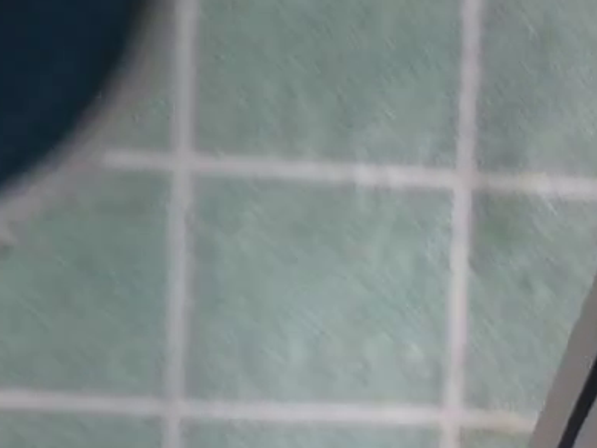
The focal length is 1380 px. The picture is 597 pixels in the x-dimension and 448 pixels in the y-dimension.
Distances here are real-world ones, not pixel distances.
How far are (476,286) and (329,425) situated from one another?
0.034 m

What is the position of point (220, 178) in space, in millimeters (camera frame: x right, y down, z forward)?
(-13, -7, 227)

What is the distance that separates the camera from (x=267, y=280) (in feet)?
0.754

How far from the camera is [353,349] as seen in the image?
23.3cm

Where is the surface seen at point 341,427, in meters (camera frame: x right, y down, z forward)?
(0.007, 0.034, 0.233)

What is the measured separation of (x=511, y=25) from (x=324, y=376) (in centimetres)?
6.6

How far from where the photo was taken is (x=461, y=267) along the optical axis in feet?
0.770

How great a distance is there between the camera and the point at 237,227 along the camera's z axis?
22.8 cm

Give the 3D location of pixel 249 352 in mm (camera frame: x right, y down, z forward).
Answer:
(-8, 21, 230)

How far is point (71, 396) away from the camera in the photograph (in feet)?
0.741

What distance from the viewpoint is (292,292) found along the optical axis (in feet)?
0.756

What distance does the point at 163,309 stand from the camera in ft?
0.746

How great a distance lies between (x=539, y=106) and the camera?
23.5cm

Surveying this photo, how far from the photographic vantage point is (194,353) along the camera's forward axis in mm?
229
